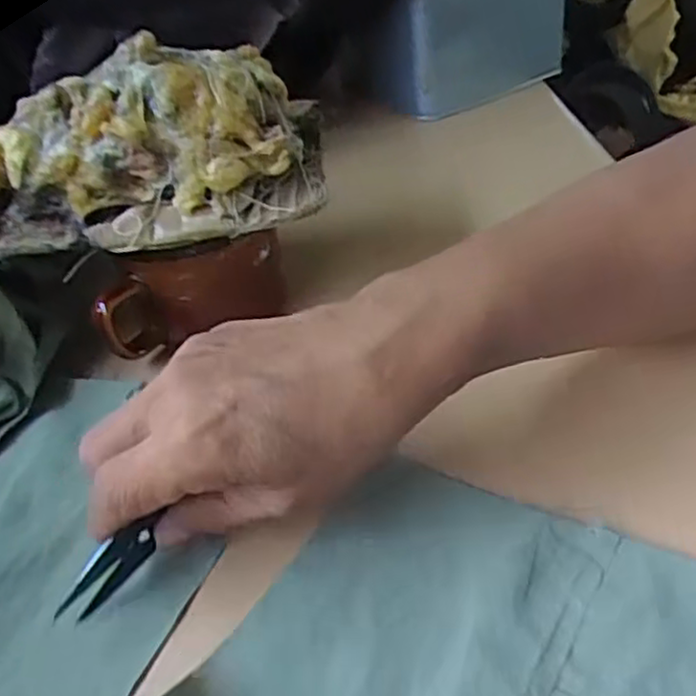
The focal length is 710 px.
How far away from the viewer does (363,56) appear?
0.594 m

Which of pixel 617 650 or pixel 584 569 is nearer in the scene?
pixel 617 650

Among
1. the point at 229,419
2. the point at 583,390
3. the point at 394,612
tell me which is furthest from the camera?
the point at 583,390

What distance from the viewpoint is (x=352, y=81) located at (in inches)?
25.18

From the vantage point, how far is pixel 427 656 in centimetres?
20.8

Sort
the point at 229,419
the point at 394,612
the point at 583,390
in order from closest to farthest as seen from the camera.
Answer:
the point at 229,419 < the point at 394,612 < the point at 583,390

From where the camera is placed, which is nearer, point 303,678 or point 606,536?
point 303,678

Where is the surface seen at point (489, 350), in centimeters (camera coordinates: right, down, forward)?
(4.7, 0.1, 23.5)

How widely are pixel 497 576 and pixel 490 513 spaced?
2.6 cm

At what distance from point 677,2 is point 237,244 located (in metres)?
1.284

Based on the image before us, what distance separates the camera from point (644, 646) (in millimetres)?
204

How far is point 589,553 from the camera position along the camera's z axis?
230 mm

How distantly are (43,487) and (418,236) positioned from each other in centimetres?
24.9

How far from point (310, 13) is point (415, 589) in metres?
0.428

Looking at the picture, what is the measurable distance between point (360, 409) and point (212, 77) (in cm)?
17.2

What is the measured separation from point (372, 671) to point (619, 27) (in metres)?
1.405

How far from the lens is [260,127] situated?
0.307m

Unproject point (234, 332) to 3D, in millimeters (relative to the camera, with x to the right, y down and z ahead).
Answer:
(-37, -5, 227)

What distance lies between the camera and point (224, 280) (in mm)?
323

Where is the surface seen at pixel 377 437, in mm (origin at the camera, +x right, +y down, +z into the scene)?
(9, 27, 211)

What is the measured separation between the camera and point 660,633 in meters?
0.207

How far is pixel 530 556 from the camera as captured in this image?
0.231 meters

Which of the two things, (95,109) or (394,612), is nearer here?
(394,612)
